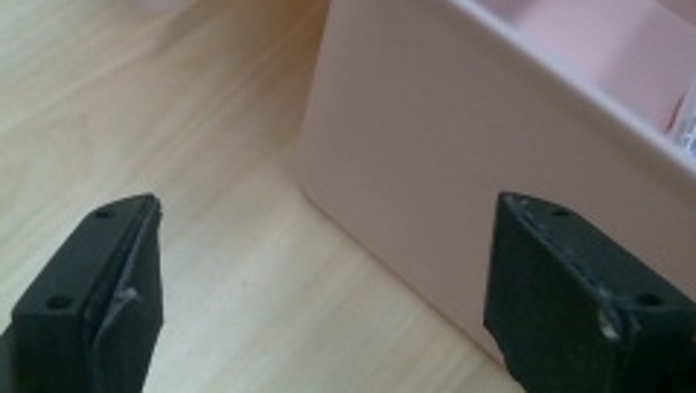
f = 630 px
Weighing the spot at pixel x=613, y=4 against the box wall located at x=464, y=158 for camera distance, the nearer is the box wall located at x=464, y=158.
The distance of the box wall located at x=464, y=158 from the spot at pixel x=613, y=4 is about 20.4 cm.
The estimated distance from the spot at pixel x=219, y=13 to the spot at pixel x=342, y=53 is 12.5 cm.
Of the spot at pixel x=642, y=228 and the spot at pixel x=342, y=53, the one nearer the lens is the spot at pixel x=642, y=228.
The image puts the spot at pixel x=595, y=362 at a depth of 7.8 cm.
